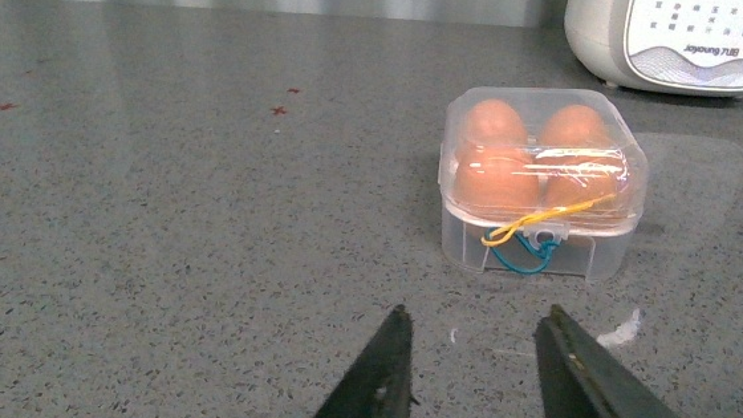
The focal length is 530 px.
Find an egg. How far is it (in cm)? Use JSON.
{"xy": [496, 183], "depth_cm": 24.5}
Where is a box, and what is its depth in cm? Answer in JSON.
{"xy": [544, 167], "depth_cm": 24.5}
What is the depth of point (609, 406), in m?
0.073
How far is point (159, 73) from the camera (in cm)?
50.0
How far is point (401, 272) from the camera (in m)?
0.265
